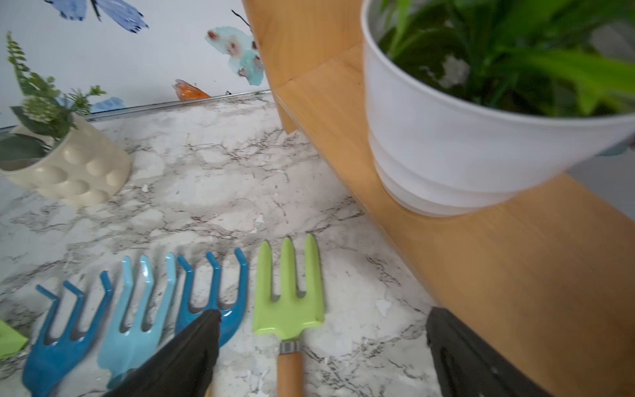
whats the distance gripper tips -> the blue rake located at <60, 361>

About 12.0 in.

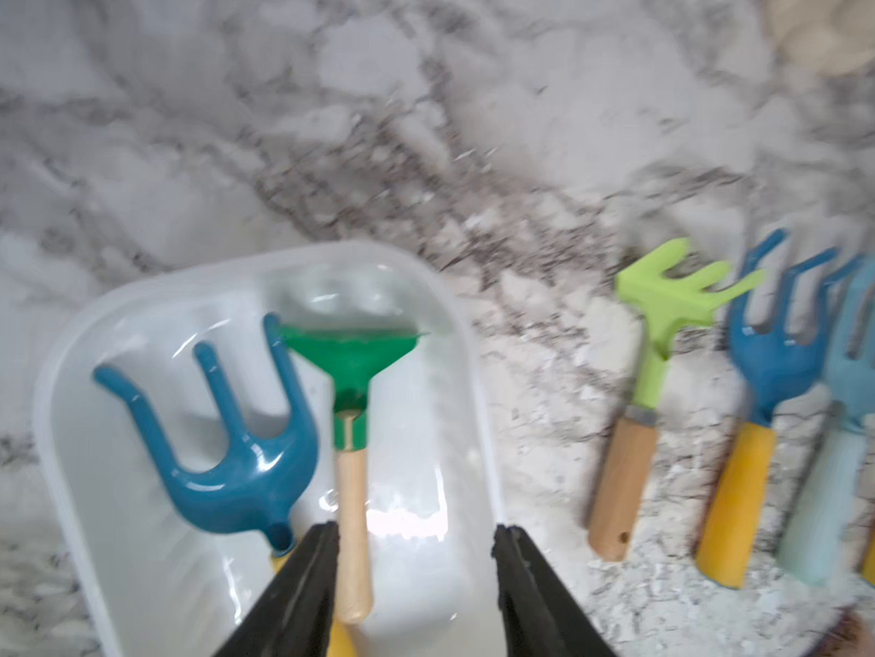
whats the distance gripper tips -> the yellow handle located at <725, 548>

About 10.4 in.

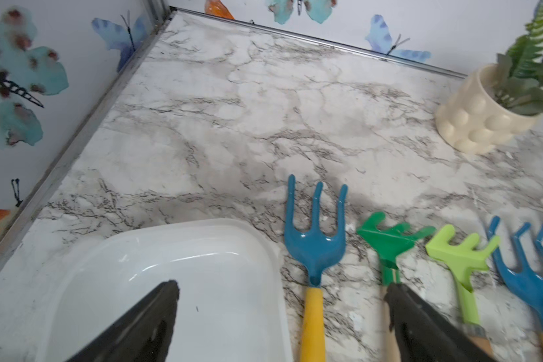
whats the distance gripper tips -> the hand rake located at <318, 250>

About 6.3 in.

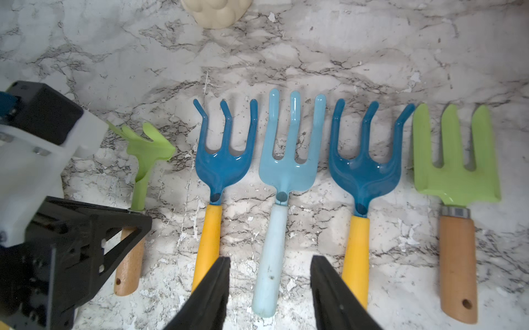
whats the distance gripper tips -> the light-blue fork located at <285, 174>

About 4.6 in.

